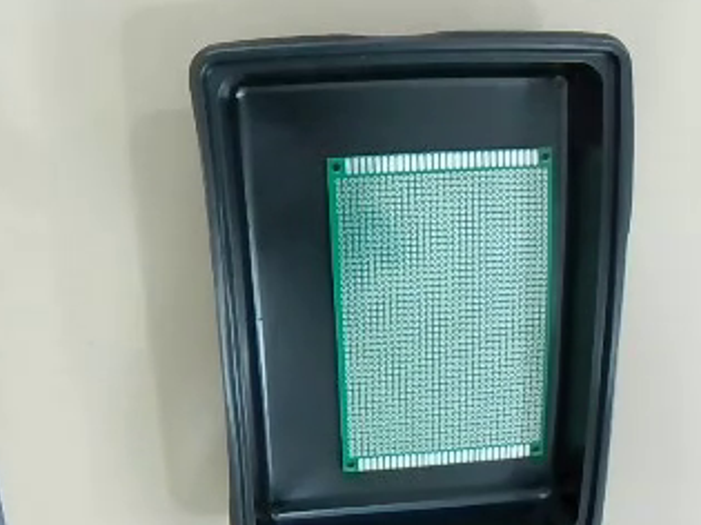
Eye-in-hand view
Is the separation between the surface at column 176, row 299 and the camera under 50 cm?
yes

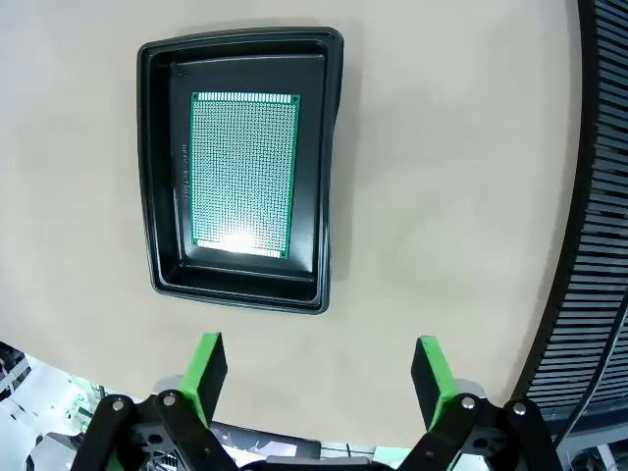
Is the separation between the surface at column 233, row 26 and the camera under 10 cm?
no

